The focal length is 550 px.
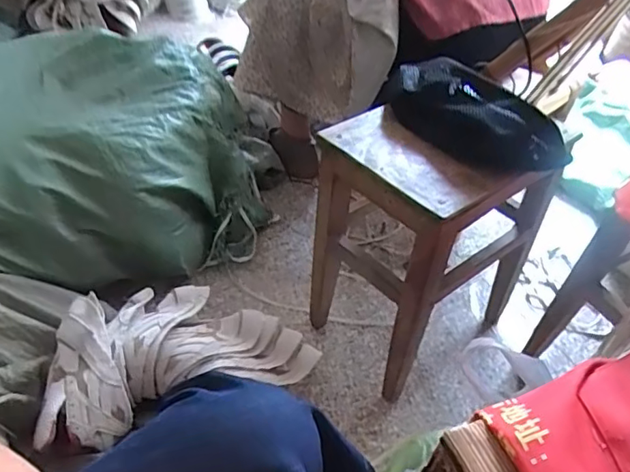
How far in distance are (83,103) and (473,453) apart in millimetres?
939

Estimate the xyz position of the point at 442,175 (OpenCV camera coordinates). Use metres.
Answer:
(0.162, -0.077, 0.698)

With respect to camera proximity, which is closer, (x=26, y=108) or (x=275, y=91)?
(x=26, y=108)

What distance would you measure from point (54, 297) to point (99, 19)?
1.304 m

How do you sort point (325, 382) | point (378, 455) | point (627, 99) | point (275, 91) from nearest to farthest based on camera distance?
1. point (378, 455)
2. point (325, 382)
3. point (275, 91)
4. point (627, 99)

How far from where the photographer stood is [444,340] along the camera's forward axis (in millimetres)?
1042

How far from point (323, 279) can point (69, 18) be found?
142.7 cm

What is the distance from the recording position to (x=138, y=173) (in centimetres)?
93.9

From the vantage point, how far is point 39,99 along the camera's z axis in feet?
3.427

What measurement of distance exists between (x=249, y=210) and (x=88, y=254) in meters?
0.328

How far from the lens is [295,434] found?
1.257ft

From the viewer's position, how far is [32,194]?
90.2 cm

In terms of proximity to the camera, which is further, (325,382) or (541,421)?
(325,382)

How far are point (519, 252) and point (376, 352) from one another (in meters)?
0.314

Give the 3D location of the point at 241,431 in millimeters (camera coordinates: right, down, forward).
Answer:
(-48, 129, 362)

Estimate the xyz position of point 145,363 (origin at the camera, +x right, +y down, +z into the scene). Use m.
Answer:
(-0.257, 0.194, 0.831)

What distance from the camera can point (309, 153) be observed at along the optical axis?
4.555ft

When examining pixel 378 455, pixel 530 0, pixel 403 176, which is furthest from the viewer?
pixel 530 0

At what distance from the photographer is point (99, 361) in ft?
2.551

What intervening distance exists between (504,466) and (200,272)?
0.833 m

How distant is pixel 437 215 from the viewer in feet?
2.148

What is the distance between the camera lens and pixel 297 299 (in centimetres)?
109.1

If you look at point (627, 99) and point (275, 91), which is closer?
point (275, 91)
